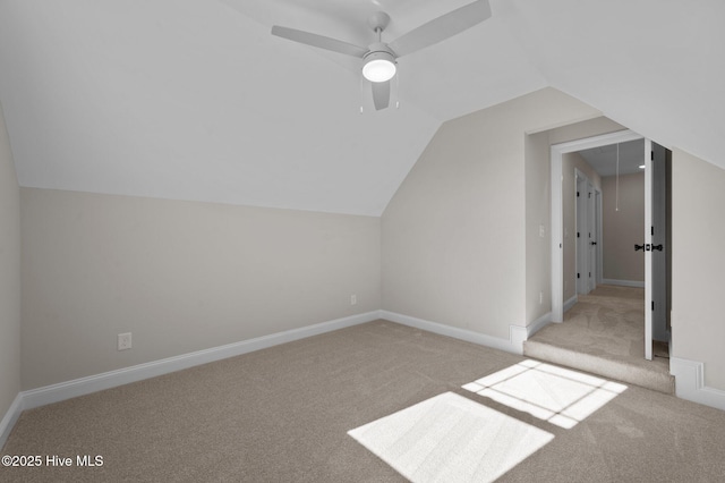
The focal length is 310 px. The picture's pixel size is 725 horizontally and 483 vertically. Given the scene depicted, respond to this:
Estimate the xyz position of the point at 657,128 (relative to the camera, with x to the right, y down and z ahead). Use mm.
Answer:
(1906, -728, 2002)

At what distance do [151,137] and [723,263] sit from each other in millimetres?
4070

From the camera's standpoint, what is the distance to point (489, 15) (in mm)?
1567

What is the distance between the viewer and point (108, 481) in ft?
4.77

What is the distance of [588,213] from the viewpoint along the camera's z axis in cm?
574

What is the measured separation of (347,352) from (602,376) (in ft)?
7.24

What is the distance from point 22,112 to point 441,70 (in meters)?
2.89

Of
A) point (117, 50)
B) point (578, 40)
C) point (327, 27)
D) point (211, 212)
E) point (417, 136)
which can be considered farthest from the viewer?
point (417, 136)

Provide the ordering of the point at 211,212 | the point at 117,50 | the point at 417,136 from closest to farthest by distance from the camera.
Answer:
the point at 117,50 → the point at 211,212 → the point at 417,136

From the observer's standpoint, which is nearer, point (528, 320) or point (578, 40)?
point (578, 40)

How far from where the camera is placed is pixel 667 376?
7.35ft

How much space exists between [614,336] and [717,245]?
1.39 m

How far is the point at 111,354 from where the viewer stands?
7.85ft

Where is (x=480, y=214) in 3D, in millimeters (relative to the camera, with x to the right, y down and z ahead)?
(1284, -289, 3361)

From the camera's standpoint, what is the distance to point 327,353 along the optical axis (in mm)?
3127

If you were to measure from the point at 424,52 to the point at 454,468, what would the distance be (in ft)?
8.91

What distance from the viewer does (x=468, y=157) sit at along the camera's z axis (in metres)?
3.45

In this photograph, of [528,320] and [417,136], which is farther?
[417,136]

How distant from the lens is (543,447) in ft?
5.53

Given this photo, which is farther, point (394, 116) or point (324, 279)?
point (324, 279)

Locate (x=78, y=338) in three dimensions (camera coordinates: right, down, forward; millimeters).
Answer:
(-2071, 707, 2262)

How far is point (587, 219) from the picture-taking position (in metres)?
5.56

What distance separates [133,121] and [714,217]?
13.2 feet
